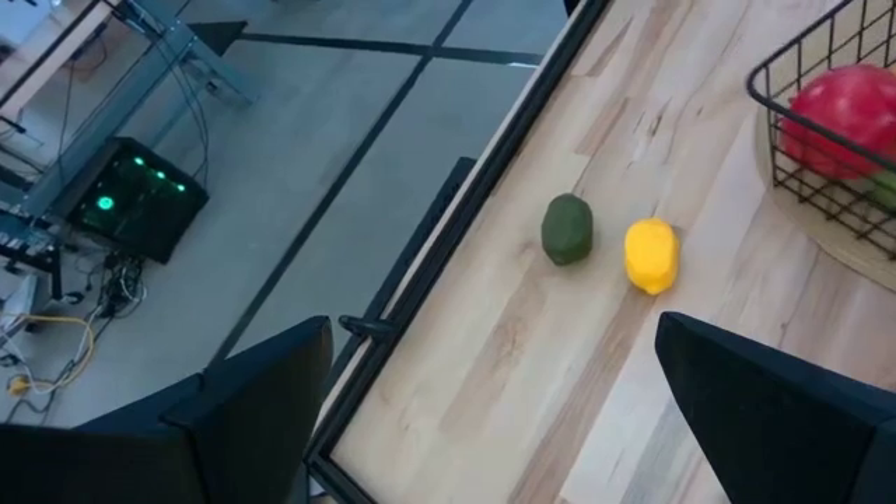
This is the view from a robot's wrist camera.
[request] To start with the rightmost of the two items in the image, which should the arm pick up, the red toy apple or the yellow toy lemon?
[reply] The red toy apple.
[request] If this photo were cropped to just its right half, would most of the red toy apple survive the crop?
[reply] Yes.
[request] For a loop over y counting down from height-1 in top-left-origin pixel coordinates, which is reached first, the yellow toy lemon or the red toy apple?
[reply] The yellow toy lemon.
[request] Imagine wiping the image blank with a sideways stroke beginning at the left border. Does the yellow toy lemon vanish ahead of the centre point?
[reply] No.
